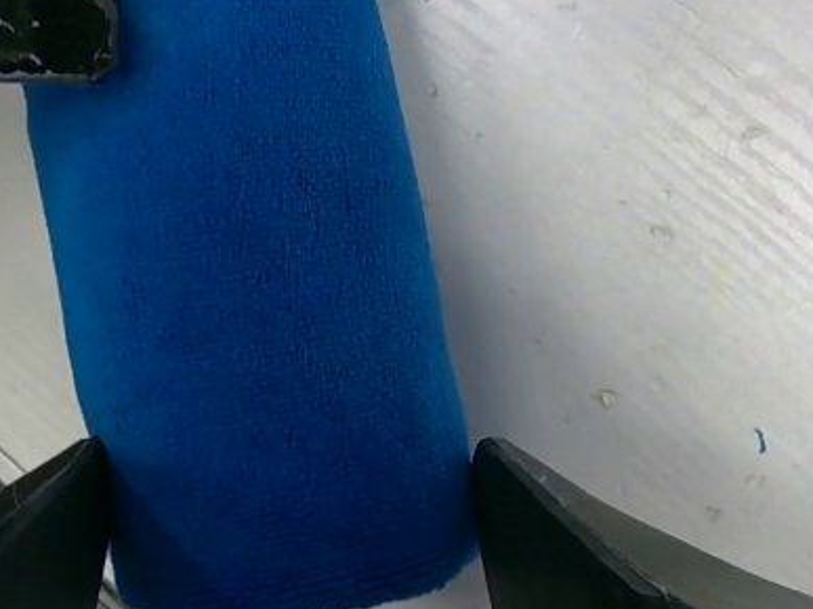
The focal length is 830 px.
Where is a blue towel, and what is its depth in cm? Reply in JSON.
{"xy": [253, 313], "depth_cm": 13.4}
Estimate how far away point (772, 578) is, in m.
0.169
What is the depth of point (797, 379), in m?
0.163
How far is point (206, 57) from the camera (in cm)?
13.5
